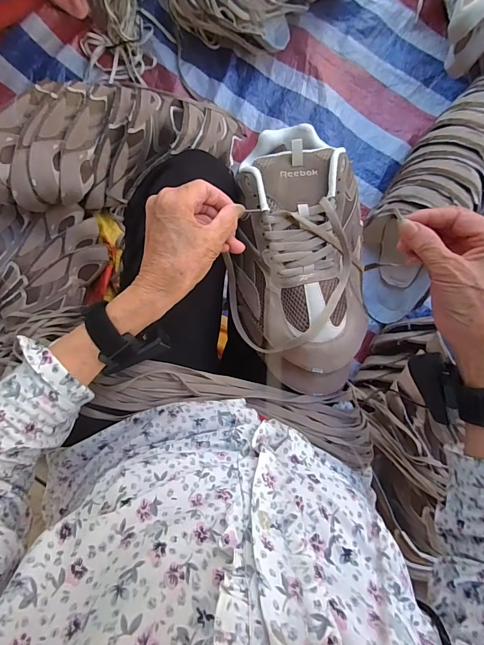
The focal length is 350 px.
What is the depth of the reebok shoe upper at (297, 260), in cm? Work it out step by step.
Edge pixels: (288, 127), (302, 394)
True size ≈ 28.4 cm
Size in the image = √((302 − 288)² + (394 − 127)²) = 267 px
Depth = focal length × true size ÷ size in the image = 350 × 28.4 ÷ 267 = 37.2 cm
